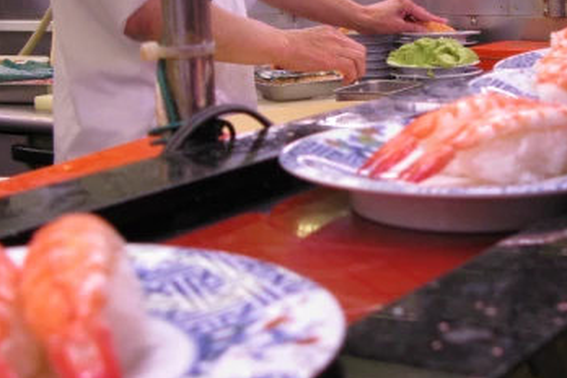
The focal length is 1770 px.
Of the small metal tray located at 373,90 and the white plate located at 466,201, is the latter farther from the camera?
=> no
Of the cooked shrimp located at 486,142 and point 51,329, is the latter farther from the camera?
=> no
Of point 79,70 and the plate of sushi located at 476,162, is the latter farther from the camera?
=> no
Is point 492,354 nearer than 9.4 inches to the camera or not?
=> no
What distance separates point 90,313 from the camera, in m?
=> 0.508 meters from the camera.
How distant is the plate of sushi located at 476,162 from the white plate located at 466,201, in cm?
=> ~1.8 centimeters
